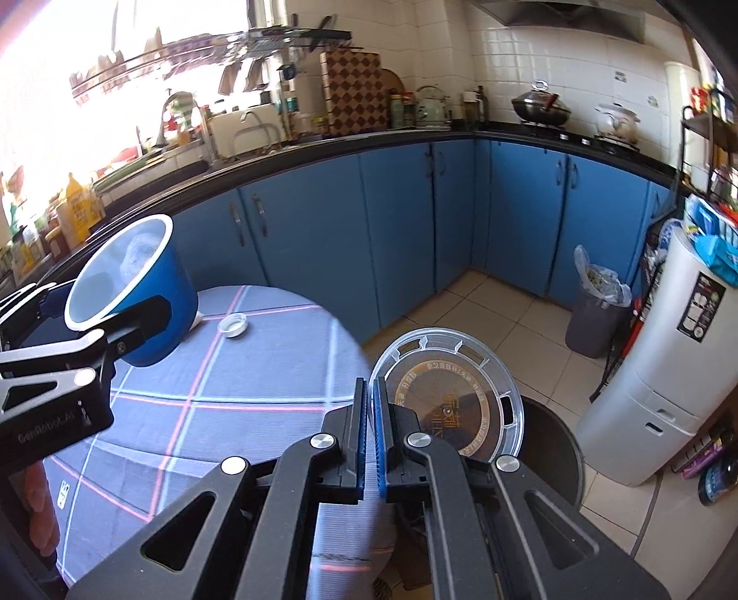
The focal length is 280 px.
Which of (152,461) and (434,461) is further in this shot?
(152,461)

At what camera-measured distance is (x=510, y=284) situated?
4.617 ft

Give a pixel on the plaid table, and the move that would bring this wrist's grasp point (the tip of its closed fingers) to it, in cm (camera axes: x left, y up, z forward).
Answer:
(240, 393), offset (14.2, -5.0, 15.2)

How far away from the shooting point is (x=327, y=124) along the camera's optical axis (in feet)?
3.46

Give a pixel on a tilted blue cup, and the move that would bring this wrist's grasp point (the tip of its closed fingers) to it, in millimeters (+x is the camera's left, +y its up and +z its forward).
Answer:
[138, 295], offset (104, 45, -34)

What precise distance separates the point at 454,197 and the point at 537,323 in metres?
0.69

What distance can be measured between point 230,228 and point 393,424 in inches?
26.14

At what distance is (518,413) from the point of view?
138 millimetres

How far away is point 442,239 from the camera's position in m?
1.22

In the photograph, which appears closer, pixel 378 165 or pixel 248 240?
pixel 248 240

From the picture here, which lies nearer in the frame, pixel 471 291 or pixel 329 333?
pixel 329 333

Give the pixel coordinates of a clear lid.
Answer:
(447, 401)

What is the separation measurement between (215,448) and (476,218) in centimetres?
145.8

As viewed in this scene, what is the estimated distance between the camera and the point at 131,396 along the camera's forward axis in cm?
27.9

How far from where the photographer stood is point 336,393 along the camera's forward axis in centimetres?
27.0

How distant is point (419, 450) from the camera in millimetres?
74

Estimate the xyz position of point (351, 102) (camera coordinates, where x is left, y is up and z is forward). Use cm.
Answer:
(7.9, 95.1, 101.6)

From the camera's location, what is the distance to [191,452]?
22.1cm

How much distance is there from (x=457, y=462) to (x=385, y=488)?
0.068 ft

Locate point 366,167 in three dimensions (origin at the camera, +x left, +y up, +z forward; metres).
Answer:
(0.009, 0.453, 0.795)

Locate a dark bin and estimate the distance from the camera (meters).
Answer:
[553, 443], 0.274 meters
